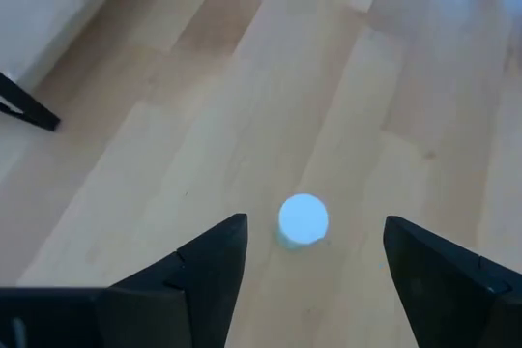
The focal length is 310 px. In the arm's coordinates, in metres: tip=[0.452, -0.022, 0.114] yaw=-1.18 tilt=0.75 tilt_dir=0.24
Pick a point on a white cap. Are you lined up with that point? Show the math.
White cap: at (304, 217)
Spot straight below the gripper: (281, 267)
Offset right in the image ≈ 0.004 m
Offset up in the image ≈ 0.019 m
Image right, in the arm's axes = (cos(yaw), sin(yaw)) = (cos(-1.18), sin(-1.18)) = (0.381, -0.925)
Image up, in the arm's axes = (-sin(yaw), cos(yaw)) = (0.925, 0.381)
Move = offset right · image right + offset up · image up = 0.004 · (0.381, -0.925) + 0.019 · (0.925, 0.381) = (0.019, 0.004) m
Target = tip + move = (0.452, -0.022) + (0.019, 0.004) = (0.471, -0.018) m
Length of the move = √(0.019² + 0.004²) = 0.019 m
Lined up (within 0.02 m)? 0.019 < 0.02, so yes
